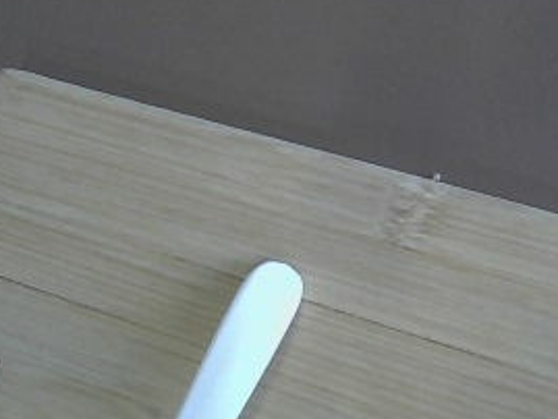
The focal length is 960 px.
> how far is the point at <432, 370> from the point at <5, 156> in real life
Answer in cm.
about 14.8 cm
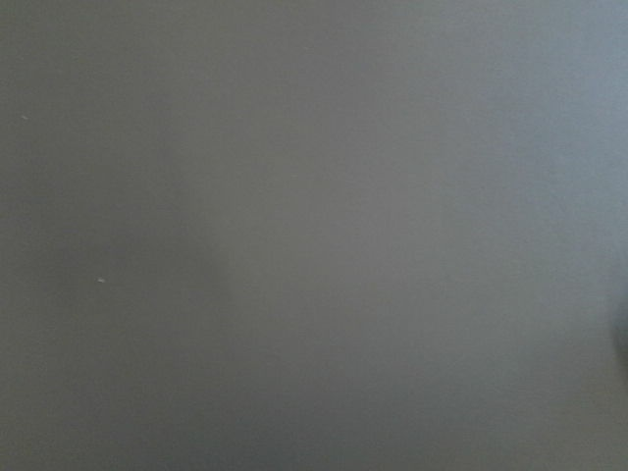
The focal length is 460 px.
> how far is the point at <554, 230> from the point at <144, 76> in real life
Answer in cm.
about 28.7 cm
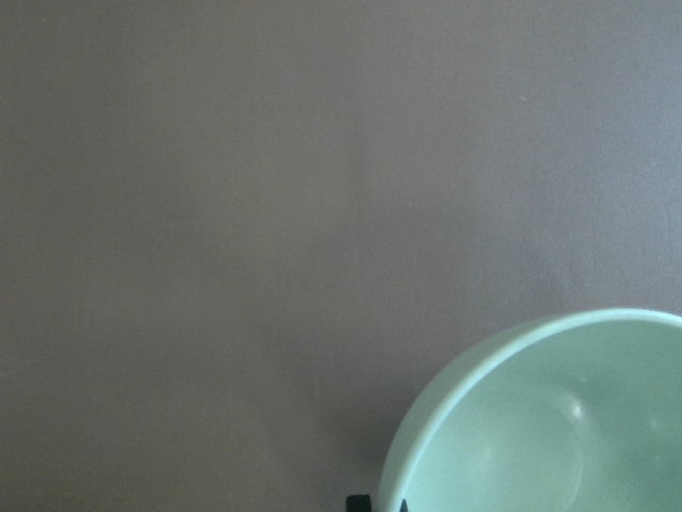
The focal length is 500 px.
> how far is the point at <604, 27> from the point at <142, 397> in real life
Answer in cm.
about 24.5 cm
